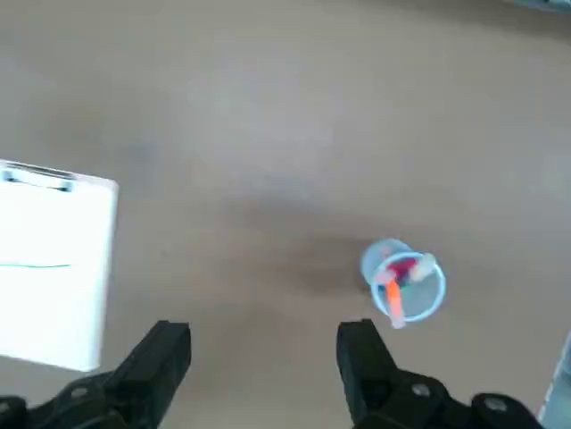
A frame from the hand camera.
brown matte tabletop (x, y): (268, 107)
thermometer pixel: No thermometer visible
camera range to the spot at (47, 138) (centimeters): 49.9
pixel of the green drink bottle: No green drink bottle in view
